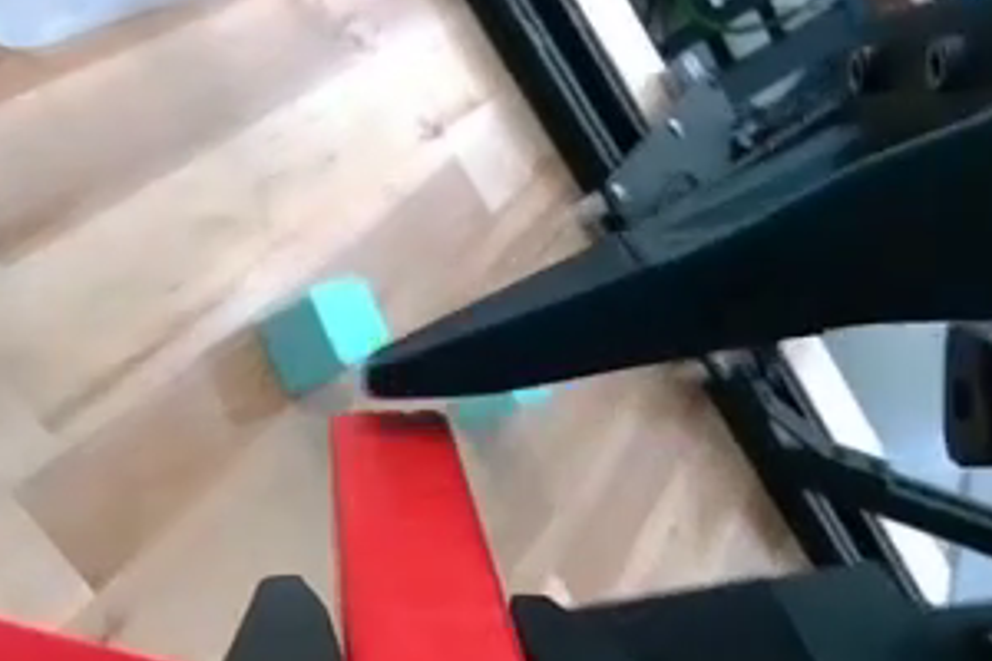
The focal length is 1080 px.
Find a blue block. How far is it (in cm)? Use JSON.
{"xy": [322, 335], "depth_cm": 36.5}
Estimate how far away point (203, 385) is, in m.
0.357
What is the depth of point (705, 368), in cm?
60.0
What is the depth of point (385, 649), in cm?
9.1
